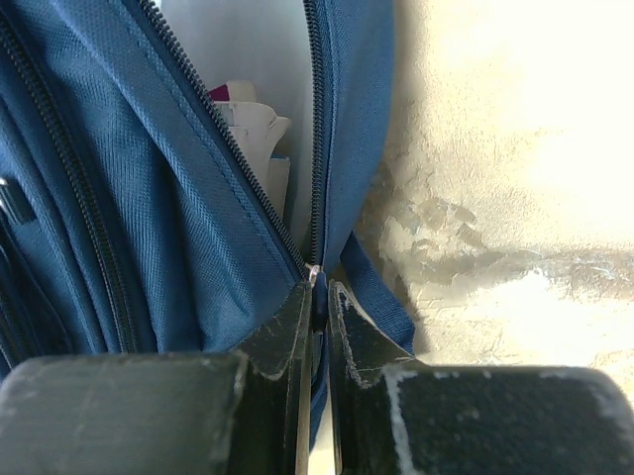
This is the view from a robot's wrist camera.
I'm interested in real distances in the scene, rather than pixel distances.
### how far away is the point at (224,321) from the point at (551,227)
~15.8 cm

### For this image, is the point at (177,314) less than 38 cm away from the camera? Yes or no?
Yes

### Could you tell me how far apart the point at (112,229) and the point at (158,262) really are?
~2.2 cm

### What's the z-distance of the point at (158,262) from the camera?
~16.1 cm

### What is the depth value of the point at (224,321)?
~17.0 cm

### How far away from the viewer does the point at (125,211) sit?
~15.5 cm

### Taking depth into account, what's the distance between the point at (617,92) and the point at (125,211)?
~20.6 cm

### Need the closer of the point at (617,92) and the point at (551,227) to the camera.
The point at (617,92)

